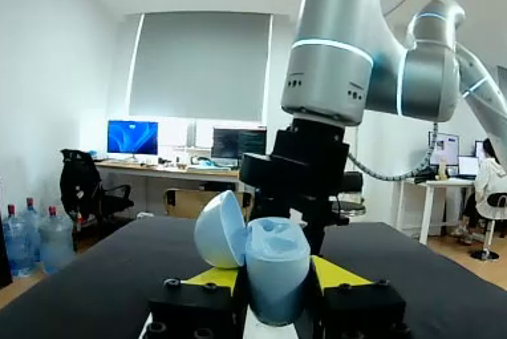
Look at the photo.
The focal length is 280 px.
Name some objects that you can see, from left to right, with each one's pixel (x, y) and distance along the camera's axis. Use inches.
black office chair: [84, 197], 68.0 in
computer monitor: [124, 136], 100.2 in
gray roller blind: [187, 64], 110.6 in
white desk: [397, 214], 106.0 in
computer monitor: [446, 148], 101.9 in
computer monitor: [467, 166], 102.2 in

